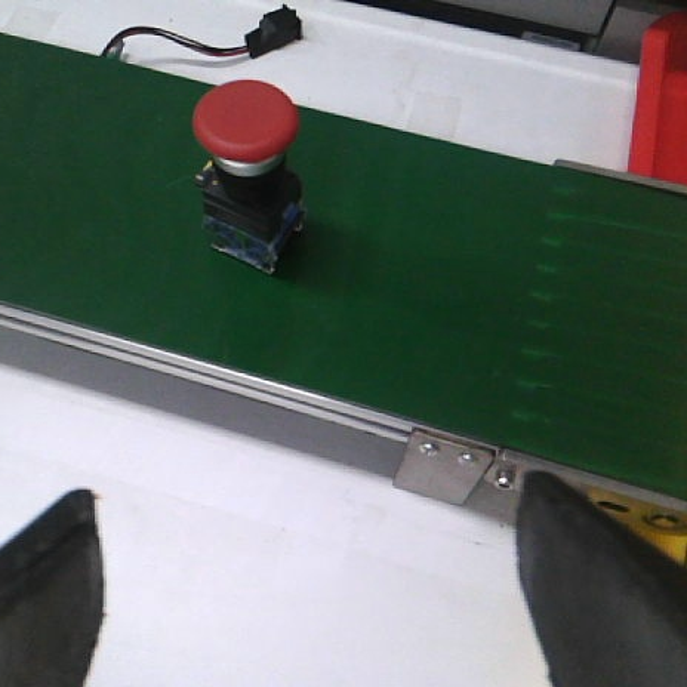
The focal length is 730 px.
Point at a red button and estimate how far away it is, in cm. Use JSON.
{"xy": [243, 119], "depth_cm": 25.8}
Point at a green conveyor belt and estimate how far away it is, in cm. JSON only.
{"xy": [496, 299], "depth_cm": 31.8}
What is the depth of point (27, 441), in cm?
35.6
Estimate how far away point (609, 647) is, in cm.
8.6
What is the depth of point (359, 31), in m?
0.50
